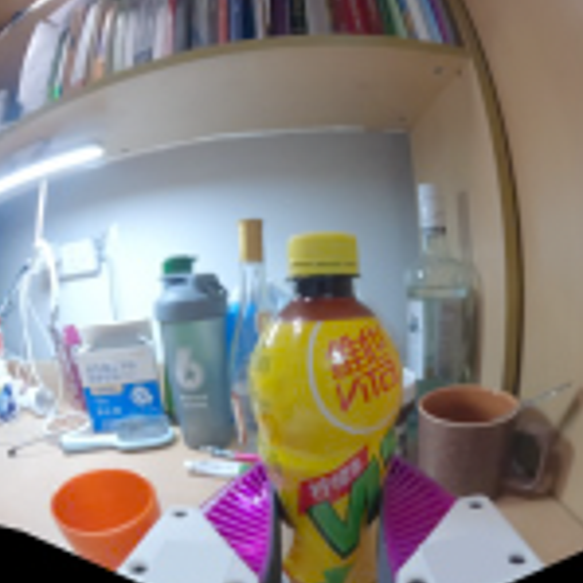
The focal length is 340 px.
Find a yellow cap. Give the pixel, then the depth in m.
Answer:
(322,260), 0.106 m

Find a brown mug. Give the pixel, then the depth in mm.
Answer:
[471,440], 227 mm

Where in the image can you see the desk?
(5, 510)

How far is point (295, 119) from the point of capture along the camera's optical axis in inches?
19.40

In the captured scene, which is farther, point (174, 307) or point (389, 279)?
point (389, 279)

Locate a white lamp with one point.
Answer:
(37, 174)

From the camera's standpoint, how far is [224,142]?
2.192 feet

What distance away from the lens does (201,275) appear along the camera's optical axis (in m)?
0.40

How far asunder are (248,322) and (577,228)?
359mm

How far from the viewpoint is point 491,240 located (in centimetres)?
31.5

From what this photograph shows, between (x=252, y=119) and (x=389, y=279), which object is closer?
(x=252, y=119)

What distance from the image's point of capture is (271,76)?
0.35 meters

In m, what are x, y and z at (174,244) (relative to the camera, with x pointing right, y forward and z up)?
(-0.246, 0.683, 0.100)

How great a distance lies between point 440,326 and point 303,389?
31.0cm

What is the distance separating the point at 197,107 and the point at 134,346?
13.72 inches

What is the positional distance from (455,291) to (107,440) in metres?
0.49

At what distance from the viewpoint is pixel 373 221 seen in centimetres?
66.6

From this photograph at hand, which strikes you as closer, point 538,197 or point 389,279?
point 538,197

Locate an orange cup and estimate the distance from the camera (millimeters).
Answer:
(107, 510), 174 millimeters

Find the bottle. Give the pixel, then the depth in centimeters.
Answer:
(326, 432), 9.1 centimeters

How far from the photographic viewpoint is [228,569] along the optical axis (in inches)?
2.45

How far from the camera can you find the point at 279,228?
67.4 cm

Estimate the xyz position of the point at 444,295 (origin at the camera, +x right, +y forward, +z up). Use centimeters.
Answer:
(16.8, 35.3, -0.2)
